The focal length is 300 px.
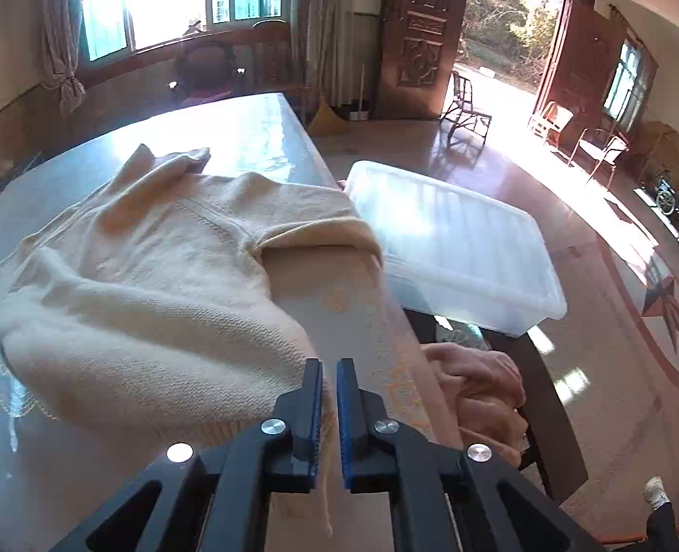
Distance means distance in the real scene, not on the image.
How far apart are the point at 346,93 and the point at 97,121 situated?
2222 millimetres

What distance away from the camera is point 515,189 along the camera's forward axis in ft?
6.928

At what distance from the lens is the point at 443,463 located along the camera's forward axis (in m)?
0.064

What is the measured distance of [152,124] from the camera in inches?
23.34

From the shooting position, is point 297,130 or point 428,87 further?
point 428,87

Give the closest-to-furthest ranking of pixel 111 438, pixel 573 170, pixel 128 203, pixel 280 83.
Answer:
pixel 111 438 → pixel 128 203 → pixel 280 83 → pixel 573 170

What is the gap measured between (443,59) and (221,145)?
2764mm

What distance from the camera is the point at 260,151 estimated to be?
502 mm

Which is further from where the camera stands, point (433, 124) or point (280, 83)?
point (433, 124)

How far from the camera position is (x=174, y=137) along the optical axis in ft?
1.775

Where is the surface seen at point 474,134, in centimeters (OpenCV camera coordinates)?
(141.6, -147.5, 268.1)

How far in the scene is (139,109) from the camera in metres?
1.847

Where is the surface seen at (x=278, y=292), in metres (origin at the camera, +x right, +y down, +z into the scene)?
(-0.057, 0.015, 0.280)

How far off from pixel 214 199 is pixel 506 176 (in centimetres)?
258.2

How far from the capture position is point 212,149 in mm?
503

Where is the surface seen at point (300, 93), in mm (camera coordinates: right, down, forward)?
(-286, -1414, 2020)

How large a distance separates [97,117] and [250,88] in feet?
4.582

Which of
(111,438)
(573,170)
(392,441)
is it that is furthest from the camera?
(573,170)

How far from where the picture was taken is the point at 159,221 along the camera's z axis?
0.321m

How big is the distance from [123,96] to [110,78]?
231 mm

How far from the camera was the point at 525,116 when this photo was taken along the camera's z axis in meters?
2.987

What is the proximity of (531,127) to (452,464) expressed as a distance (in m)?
4.288

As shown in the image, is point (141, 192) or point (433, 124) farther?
point (433, 124)
